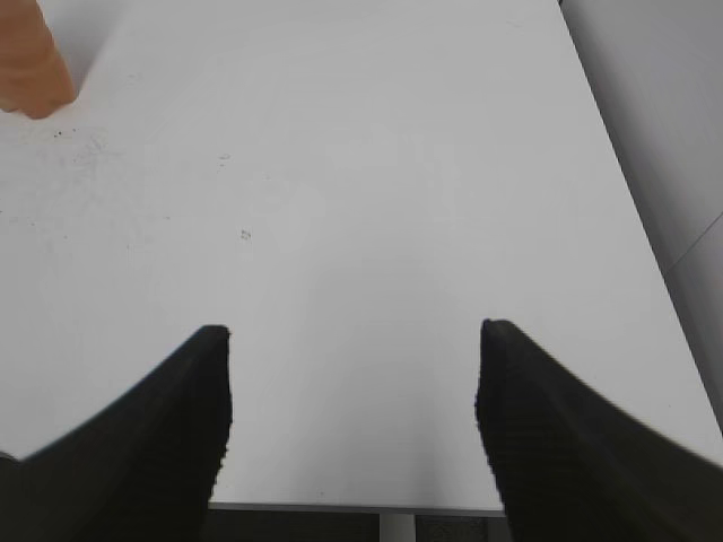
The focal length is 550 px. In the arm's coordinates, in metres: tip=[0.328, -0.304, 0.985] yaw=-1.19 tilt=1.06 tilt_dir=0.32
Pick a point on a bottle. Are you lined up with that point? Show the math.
Bottle: pixel (28, 57)
Spot straight below the gripper: (305, 541)
Error right in the picture ≈ -0.229 m
Error up in the picture ≈ 0.329 m
Picture right, in the arm's axes = (cos(yaw), sin(yaw)) = (cos(-1.19), sin(-1.19)) = (0.372, -0.928)
Picture up, in the arm's axes = (-sin(yaw), cos(yaw)) = (0.928, 0.372)
Move = error right × picture right + error up × picture up = -0.229 × (0.372, -0.928) + 0.329 × (0.928, 0.372) = (0.220, 0.335) m
Goal = tip + move = (0.328, -0.304) + (0.220, 0.335) = (0.548, 0.031) m
Length of the move = √(0.220² + 0.335²) = 0.401 m
Lined up (within 0.02 m)? 0.401 ≥ 0.02, so no
